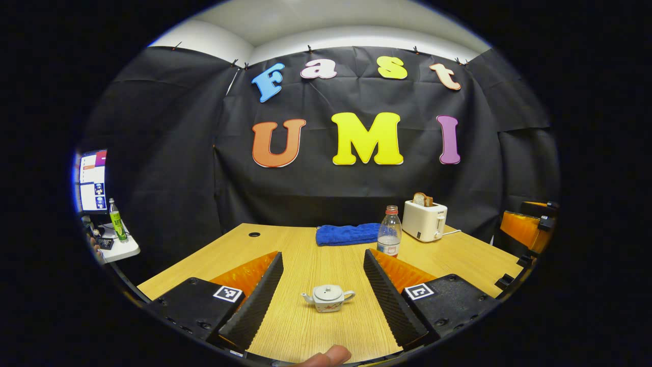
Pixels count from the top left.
Is the surface at [406, 86] or is the surface at [225, 131] the farther one from the camera?
Answer:
surface at [225, 131]
Is the bench near [305, 244] or is the surface at [307, 143] the farther one from the camera?
Answer:
surface at [307, 143]
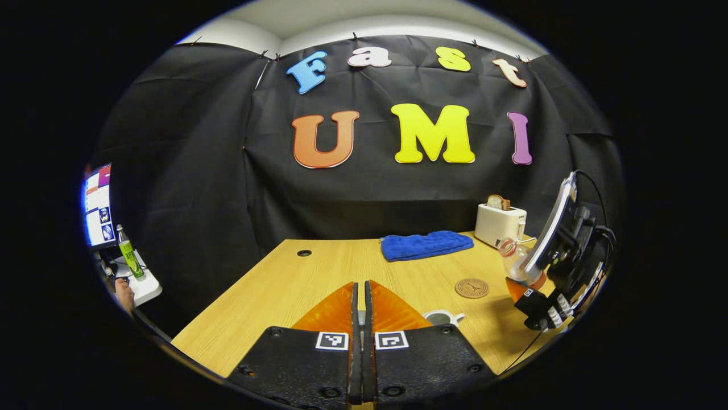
Is the round coaster near [471, 287] or is the teapot near [439, 317] the farther one from the camera?
Answer:
round coaster
Is the surface at [459, 229] or is the blue towel near [427, 245] the farther one from the camera?
Answer:
surface at [459, 229]
